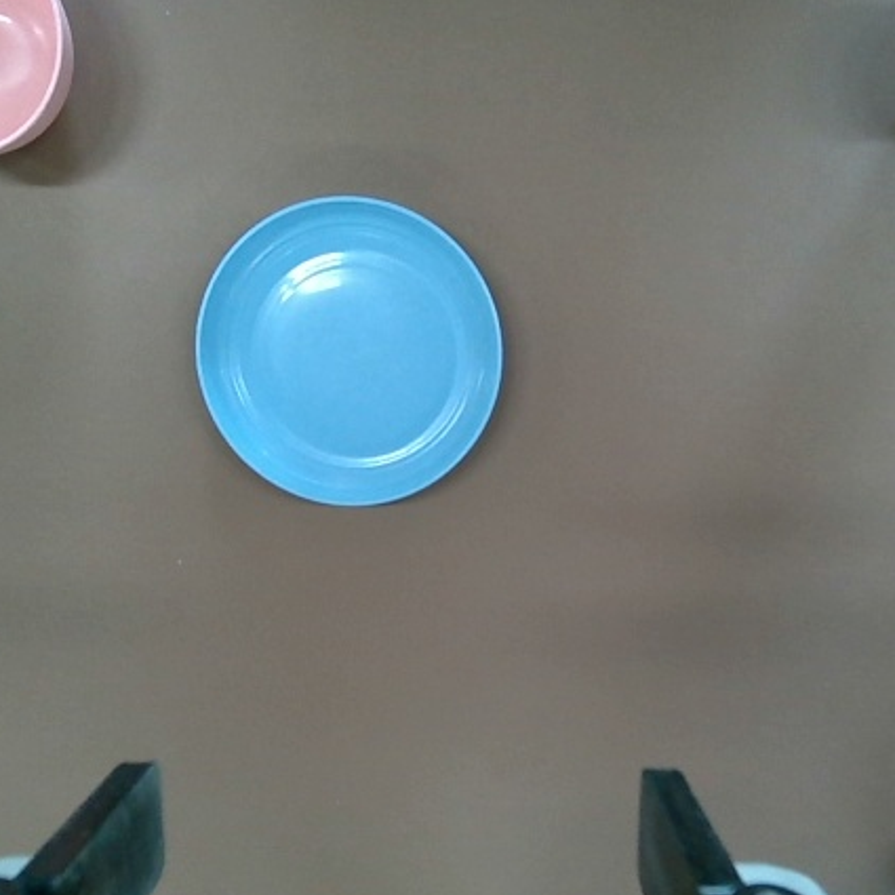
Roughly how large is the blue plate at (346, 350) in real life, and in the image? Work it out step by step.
Actual span ≈ 20.2 cm
Edges: (349, 196), (349, 506)
Span in pixels = 506 - 196 = 310 px
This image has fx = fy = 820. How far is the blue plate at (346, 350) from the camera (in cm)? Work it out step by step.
Depth = focal length * actual span / span in pixels = 820 * 20.2 / 310 = 53.4 cm
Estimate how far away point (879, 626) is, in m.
0.590
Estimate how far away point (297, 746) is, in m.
0.610
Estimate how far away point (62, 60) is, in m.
0.471
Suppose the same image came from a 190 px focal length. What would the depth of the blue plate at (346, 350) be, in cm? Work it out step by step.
Depth = focal length * actual span / span in pixels = 190 * 20.2 / 310 = 12.4 cm
